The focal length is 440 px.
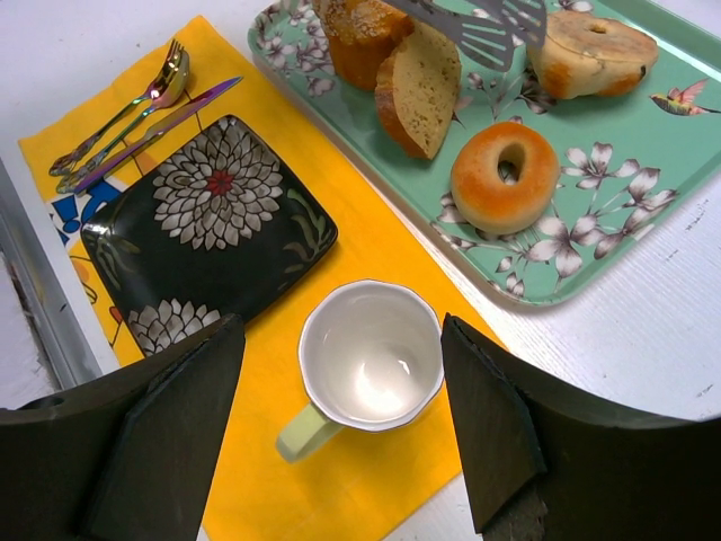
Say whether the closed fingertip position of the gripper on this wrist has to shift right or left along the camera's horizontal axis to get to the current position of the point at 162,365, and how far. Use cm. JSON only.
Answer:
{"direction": "left", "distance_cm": 3.7}

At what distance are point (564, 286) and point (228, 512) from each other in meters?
0.31

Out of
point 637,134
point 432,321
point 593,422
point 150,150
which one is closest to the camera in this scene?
point 593,422

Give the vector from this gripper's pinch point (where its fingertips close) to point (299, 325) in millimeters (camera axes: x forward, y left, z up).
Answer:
(221, 45, -24)

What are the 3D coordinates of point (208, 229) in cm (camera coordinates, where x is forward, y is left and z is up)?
(41.4, 14.3, 4.5)

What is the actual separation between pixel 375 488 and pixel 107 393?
27.9cm

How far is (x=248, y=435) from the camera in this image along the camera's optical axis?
0.35m

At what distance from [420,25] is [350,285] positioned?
9.67 inches

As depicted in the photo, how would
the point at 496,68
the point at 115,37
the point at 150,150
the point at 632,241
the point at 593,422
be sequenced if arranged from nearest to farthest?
the point at 593,422
the point at 632,241
the point at 496,68
the point at 150,150
the point at 115,37

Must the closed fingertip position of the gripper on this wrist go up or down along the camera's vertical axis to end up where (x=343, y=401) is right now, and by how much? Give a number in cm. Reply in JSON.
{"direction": "down", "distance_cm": 6.6}

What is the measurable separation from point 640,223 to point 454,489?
253mm

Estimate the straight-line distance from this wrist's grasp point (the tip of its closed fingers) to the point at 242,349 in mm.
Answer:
36

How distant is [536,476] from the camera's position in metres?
0.07

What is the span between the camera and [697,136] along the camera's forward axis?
372 mm

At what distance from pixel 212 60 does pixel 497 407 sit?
0.53m

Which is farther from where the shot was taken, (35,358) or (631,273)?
(35,358)

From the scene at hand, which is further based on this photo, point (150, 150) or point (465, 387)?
point (150, 150)

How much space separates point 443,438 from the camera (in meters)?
0.32

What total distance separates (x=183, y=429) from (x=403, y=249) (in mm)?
295

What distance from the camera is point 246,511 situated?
1.074 ft

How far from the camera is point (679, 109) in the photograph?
1.260 feet

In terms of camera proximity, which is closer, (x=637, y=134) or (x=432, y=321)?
(x=432, y=321)

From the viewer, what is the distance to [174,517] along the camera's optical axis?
9.2cm

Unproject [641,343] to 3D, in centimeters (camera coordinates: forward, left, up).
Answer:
(32.5, -20.9, -4.9)

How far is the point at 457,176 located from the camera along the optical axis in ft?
1.19

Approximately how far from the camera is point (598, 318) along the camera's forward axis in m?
0.34

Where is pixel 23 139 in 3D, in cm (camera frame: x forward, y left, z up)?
(51.2, 39.7, 16.2)
